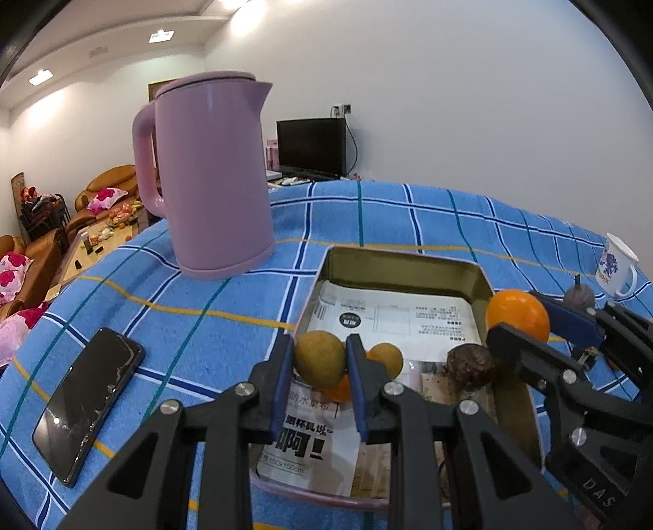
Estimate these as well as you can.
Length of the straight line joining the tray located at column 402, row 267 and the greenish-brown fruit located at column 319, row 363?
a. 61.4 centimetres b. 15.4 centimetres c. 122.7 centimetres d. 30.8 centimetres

b.

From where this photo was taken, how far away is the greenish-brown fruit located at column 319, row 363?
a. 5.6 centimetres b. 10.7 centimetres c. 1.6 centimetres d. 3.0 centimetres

b.

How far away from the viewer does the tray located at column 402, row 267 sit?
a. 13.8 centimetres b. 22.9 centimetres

b.

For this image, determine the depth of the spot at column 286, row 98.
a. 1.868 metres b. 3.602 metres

a.

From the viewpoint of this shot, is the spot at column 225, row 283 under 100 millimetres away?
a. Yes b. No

b.

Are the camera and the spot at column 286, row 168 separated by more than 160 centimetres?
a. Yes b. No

a.

